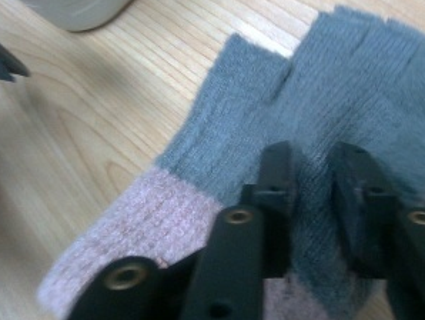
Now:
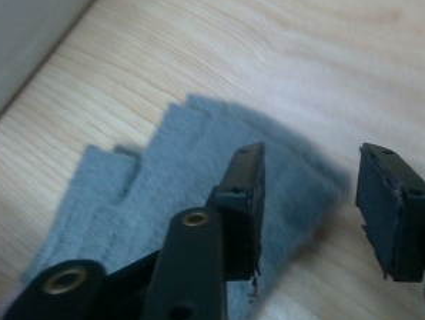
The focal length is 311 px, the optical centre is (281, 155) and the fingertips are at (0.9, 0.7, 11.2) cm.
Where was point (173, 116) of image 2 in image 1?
[325, 22]
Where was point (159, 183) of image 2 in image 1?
[315, 84]
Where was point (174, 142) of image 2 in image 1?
[328, 47]
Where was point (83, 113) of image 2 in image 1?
[211, 18]
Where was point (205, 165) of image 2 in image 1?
[366, 73]
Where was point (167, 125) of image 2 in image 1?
[318, 31]
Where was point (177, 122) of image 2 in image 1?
[330, 28]
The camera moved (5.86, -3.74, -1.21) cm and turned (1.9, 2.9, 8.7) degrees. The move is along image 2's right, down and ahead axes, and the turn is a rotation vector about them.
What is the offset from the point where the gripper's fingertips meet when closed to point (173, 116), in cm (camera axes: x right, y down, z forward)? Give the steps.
Match in image 1: (325, 22)
Lens distortion: small
Without the rotation = (325, 22) rotated by (-1.9, -2.9, -8.7) degrees = (289, 31)
Disparity in x = 289 - 173 = 116 px
Pixels from centre = 289 - 281 = 8 px
Depth = (focal length * move right - pixels from centre * move ahead) / disparity = (311 * 5.86 - 8 * (-1.21)) / 116 = (1822.46 - (-9.68)) / 116 = 1832.14 / 116 = 15.8 cm
Right of the camera = (x - centre x) * depth / focal length = (173 - 281) * 15.8 / 311 = -5.5 cm
Down from the camera = (y - centre y) * depth / focal length = (116 - 155) * 15.8 / 311 = -2.0 cm
Offset = (right, down, depth) - fingertips = (-5.5, -2.0, 15.8) - (0.9, 0.7, 11.2) = (-6.4, -2.7, 4.6) cm
Would the fingertips close on that exact spot? no
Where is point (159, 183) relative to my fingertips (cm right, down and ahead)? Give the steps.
Match in image 1: (315, 84)
Lens distortion: small
Without the rotation = (315, 84) rotated by (-1.9, -2.9, -8.7) degrees = (289, 92)
Disparity in x = 289 - 159 = 130 px
Pixels from centre = 289 - 281 = 8 px
Depth = (focal length * move right - pixels from centre * move ahead) / disparity = (311 * 5.86 - 8 * (-1.21)) / 130 = (1822.46 - (-9.68)) / 130 = 1832.14 / 130 = 14.1 cm
Right of the camera = (x - centre x) * depth / focal length = (159 - 281) * 14.1 / 311 = -5.5 cm
Down from the camera = (y - centre y) * depth / focal length = (183 - 155) * 14.1 / 311 = 1.3 cm
Offset = (right, down, depth) - fingertips = (-5.5, 1.3, 14.1) - (0.9, 0.7, 11.2) = (-6.4, 0.6, 2.9) cm
Would the fingertips close on that exact spot? no
